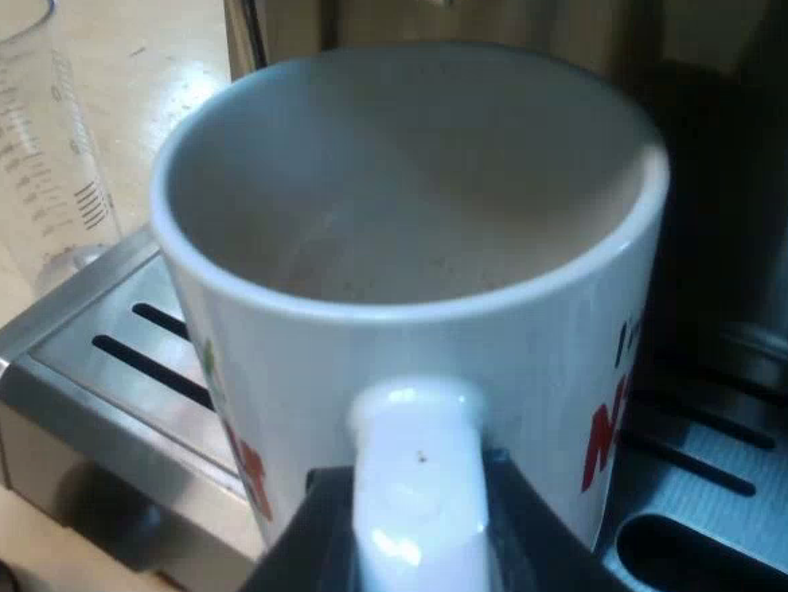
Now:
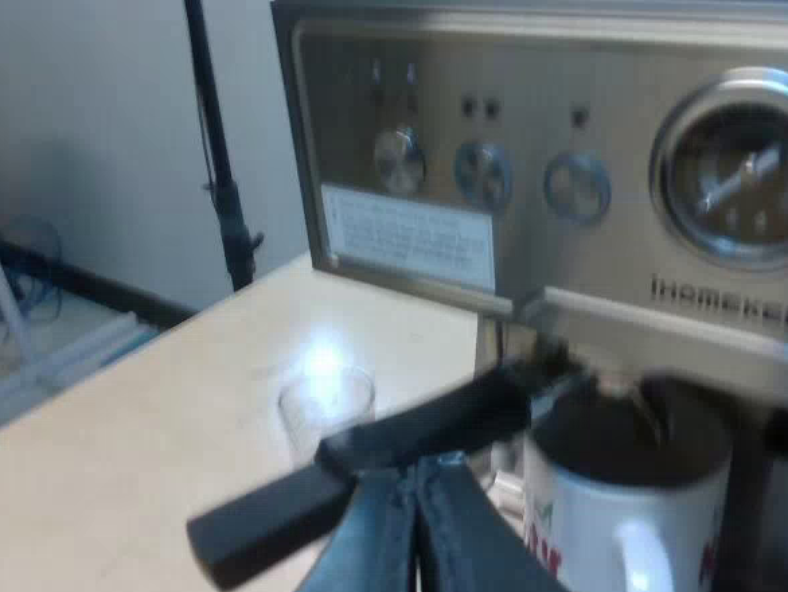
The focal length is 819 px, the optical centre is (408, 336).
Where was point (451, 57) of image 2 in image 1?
out of view
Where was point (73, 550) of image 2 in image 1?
out of view
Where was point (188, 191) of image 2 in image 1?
out of view
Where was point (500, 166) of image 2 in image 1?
out of view
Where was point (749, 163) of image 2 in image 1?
out of view
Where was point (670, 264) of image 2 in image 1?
out of view
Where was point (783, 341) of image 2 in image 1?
out of view
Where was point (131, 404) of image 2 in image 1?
out of view
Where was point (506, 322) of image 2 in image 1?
out of view
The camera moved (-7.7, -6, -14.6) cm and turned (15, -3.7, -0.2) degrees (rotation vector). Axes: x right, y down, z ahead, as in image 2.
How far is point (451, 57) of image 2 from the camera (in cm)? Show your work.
Same point in image 1: out of view, so can't triangulate
Depth ≈ 22.8 cm
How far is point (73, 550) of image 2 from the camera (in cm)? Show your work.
Same point in image 1: out of view, so can't triangulate
Depth ≈ 51.5 cm
